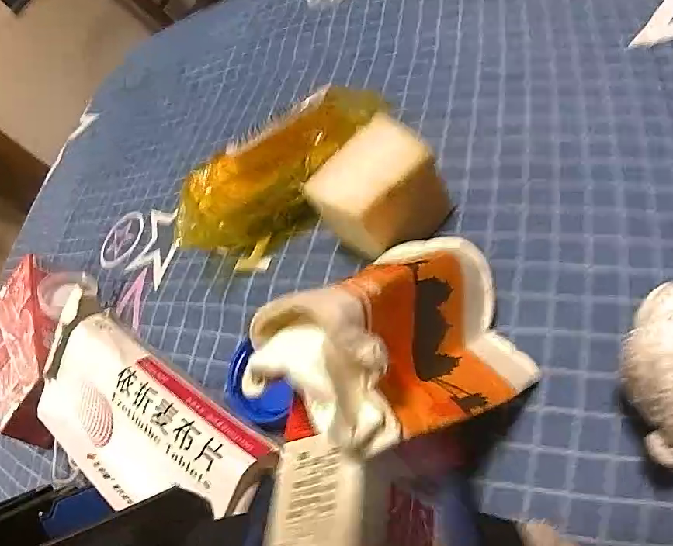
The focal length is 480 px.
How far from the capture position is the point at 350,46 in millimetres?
295

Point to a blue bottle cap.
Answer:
(271, 405)

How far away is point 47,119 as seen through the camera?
1.212m

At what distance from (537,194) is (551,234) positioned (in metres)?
0.021

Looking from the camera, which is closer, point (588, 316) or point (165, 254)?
point (588, 316)

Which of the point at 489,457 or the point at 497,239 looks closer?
the point at 489,457

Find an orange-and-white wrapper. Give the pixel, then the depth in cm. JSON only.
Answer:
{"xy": [423, 350], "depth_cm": 14.0}

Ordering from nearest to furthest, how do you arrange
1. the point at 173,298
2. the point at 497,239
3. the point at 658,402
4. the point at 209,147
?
the point at 658,402
the point at 497,239
the point at 173,298
the point at 209,147

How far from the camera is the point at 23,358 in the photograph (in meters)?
0.245

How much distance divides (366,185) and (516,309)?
7.1 cm

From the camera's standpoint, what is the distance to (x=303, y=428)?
10.8 centimetres

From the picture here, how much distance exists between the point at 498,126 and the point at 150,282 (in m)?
0.207

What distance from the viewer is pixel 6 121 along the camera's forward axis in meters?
1.085

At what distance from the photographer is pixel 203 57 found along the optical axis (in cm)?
39.3

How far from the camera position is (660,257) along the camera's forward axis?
149 millimetres

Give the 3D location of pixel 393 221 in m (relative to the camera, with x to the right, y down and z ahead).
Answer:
(0.021, -0.020, 0.182)

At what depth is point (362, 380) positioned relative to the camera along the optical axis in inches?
4.38

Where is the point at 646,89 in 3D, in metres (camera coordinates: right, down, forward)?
(0.146, -0.097, 0.185)

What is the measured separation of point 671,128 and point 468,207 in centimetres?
10.5
